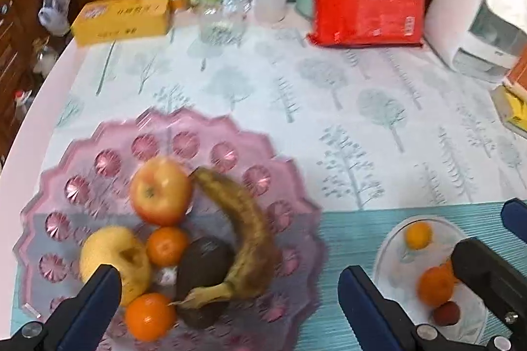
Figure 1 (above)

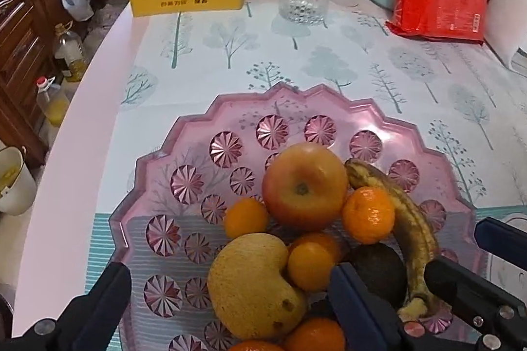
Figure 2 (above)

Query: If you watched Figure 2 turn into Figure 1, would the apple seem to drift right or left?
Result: Left
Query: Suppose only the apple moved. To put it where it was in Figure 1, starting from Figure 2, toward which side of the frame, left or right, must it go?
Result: Left
